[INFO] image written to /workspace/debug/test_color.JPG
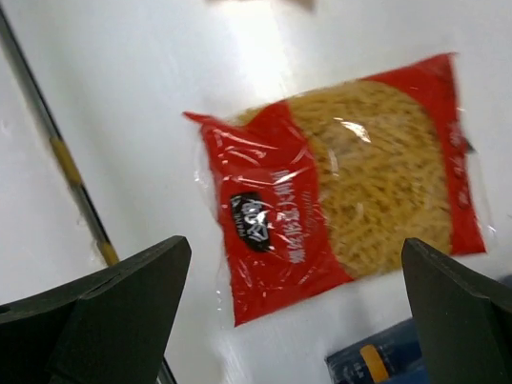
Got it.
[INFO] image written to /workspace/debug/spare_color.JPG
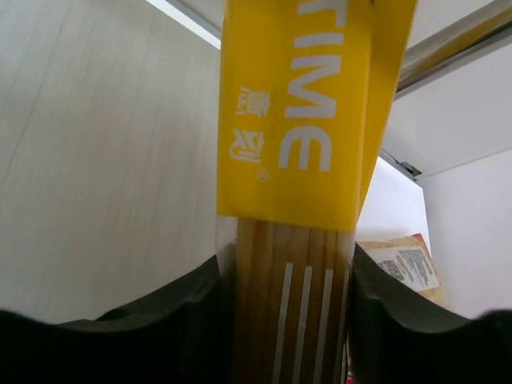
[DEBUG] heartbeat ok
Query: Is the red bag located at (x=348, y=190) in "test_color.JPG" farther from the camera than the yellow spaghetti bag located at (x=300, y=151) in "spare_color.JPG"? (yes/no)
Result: Yes.
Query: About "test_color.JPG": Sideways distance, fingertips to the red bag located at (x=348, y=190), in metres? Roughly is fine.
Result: 0.03m right.
